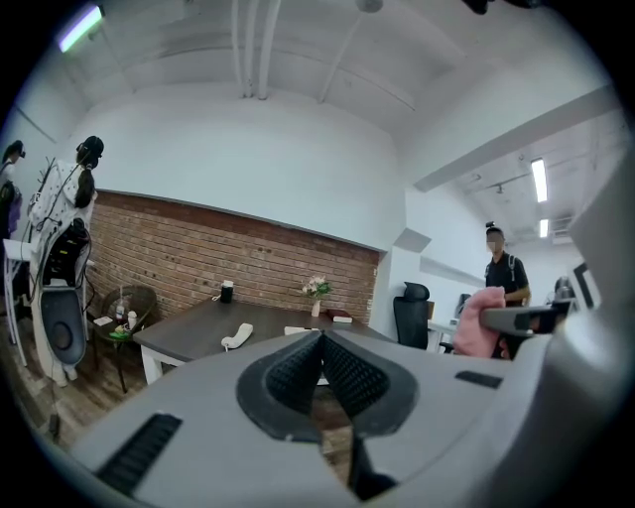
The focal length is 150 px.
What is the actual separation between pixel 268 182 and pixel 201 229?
2.229 feet

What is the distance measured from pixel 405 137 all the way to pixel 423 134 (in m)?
0.324

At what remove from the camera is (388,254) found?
54.74 inches

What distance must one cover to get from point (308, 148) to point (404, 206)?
105.8cm

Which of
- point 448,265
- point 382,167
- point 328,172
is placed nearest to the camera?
point 328,172

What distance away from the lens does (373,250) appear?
59.15 inches

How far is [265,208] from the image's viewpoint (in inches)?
42.48

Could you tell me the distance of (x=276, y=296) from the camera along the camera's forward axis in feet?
3.863

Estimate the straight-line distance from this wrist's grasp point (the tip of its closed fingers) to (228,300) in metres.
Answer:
1.114

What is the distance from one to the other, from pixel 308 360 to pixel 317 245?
1.248 m

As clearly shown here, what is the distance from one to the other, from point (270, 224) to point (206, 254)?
22.91 inches

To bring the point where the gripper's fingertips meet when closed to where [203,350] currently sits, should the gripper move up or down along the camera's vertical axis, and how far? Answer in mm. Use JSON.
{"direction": "down", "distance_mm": 266}

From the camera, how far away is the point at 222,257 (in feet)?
3.536

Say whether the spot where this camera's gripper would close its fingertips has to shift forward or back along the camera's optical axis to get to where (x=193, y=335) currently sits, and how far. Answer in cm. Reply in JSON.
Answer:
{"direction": "forward", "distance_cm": 31.7}

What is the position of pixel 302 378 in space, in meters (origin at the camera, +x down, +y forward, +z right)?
(0.078, 0.078, -0.011)

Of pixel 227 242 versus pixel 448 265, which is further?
pixel 448 265

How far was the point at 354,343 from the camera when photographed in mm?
84

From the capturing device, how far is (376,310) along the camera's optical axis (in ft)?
4.480

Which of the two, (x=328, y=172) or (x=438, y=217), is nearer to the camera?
(x=328, y=172)

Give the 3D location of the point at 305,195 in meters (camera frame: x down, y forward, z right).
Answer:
(-0.484, 1.179, -0.122)

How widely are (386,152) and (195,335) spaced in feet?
7.602

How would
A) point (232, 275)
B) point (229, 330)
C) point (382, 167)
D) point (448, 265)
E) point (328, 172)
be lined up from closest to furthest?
point (229, 330), point (232, 275), point (328, 172), point (382, 167), point (448, 265)

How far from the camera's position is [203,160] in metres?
0.942

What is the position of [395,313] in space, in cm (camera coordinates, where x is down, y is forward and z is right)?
(48.7, 111.7, 62.6)

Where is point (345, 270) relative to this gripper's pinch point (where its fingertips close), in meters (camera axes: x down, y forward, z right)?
(0.096, 1.276, 0.236)

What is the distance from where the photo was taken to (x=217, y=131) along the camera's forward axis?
0.981 m

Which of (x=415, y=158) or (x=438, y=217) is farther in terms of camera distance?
(x=438, y=217)
